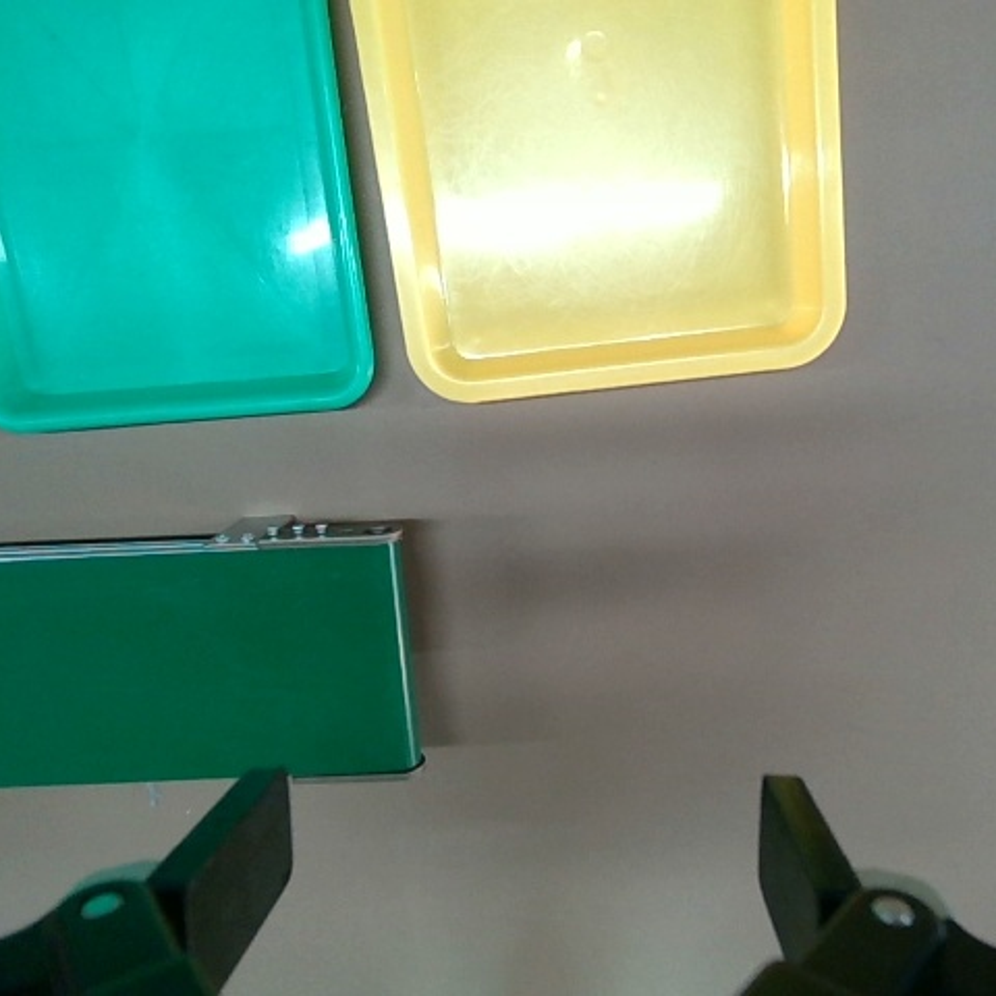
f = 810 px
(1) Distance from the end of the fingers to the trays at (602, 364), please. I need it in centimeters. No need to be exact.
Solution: 36 cm from the fingertips.
